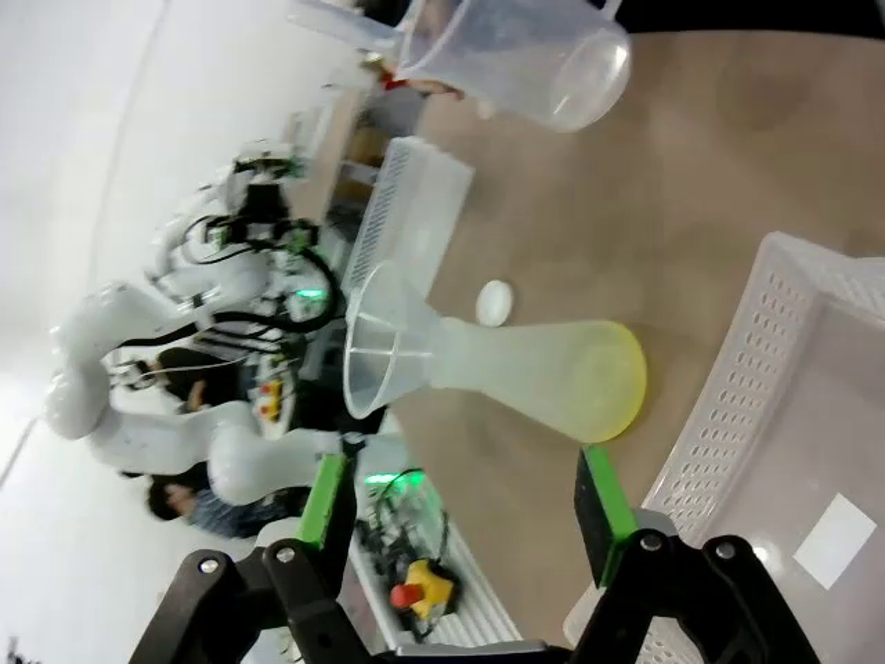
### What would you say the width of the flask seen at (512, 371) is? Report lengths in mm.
72 mm

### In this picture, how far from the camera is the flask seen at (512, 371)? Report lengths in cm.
33.2 cm

